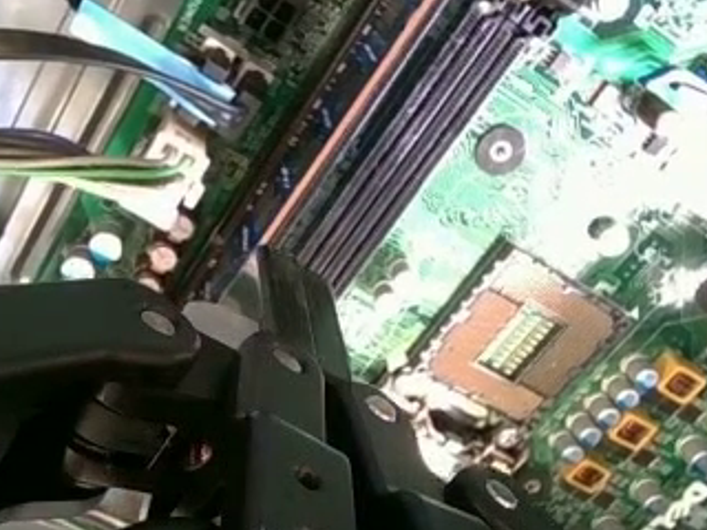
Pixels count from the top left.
i need the depth for the long narrow dark-blue ram stick at (312,133)
0.180 m

which of the spot at pixel (630,135) and the spot at pixel (299,347) does the camera see from farther away
the spot at pixel (630,135)

please estimate depth for the spot at pixel (677,398)
0.247 m

The spot at pixel (582,323) or the spot at pixel (76,323), farther from camera?
the spot at pixel (582,323)

Estimate depth: the spot at pixel (442,422).
0.247 m

what depth is the spot at pixel (226,71) at
0.189 m

